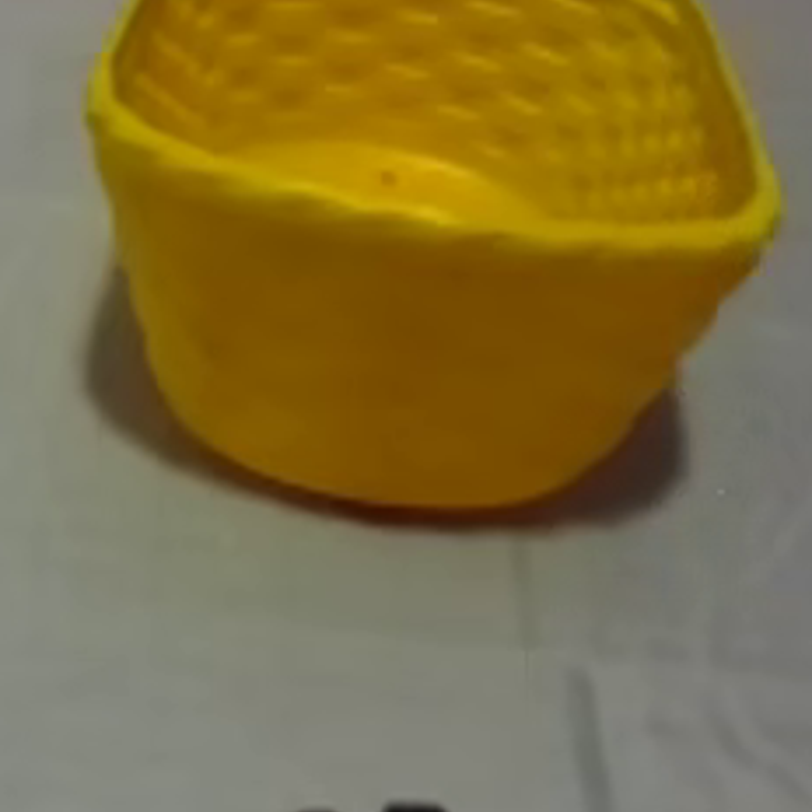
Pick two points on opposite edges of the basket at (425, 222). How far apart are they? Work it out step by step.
Actual span ≈ 16.2 cm
Edges: (113, 225), (775, 225)
Apparent span = 775 - 113 = 662 px
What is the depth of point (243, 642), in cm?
33.5
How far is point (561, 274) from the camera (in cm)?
30.5
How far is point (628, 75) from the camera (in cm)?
44.4
